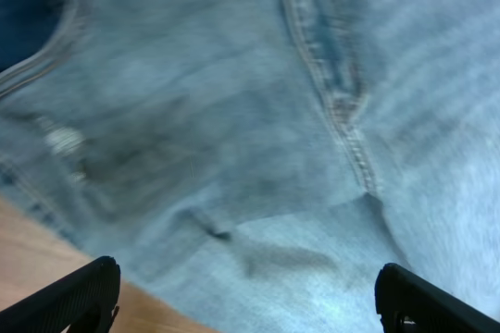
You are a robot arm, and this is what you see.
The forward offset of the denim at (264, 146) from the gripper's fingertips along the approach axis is 0.127 m.
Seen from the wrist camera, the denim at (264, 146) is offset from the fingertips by 0.011 m right.
